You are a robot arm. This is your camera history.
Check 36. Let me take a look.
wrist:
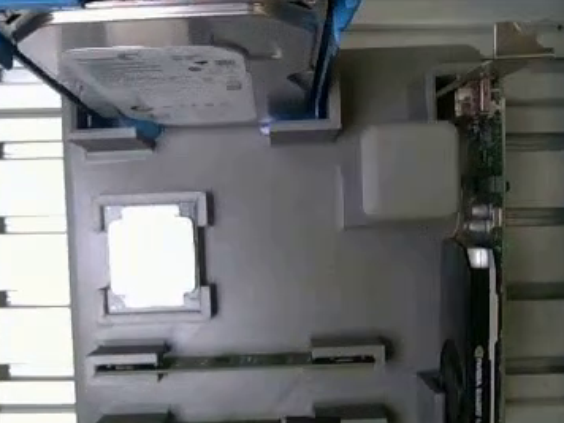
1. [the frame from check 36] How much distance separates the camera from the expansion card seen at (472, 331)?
It's 249 millimetres away.
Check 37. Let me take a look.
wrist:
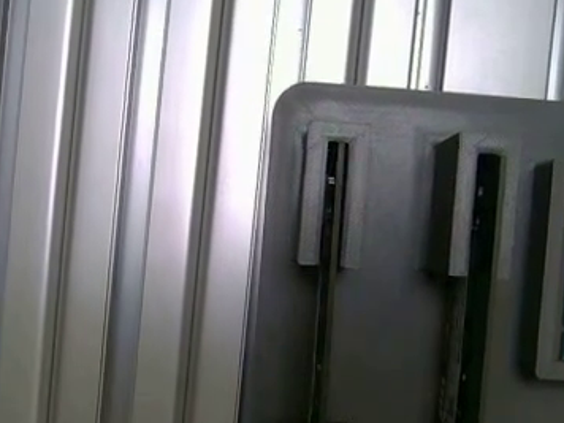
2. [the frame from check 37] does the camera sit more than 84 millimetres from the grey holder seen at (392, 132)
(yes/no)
yes
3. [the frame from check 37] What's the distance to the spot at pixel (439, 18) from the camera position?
Estimated at 186 millimetres.
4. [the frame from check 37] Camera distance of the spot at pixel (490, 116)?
Around 174 millimetres.
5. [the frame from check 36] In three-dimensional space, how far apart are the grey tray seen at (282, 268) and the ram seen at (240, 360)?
Just about 51 millimetres.
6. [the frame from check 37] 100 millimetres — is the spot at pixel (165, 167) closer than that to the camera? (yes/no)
no
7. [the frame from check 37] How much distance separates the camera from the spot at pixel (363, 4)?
The spot at pixel (363, 4) sits about 185 millimetres away.
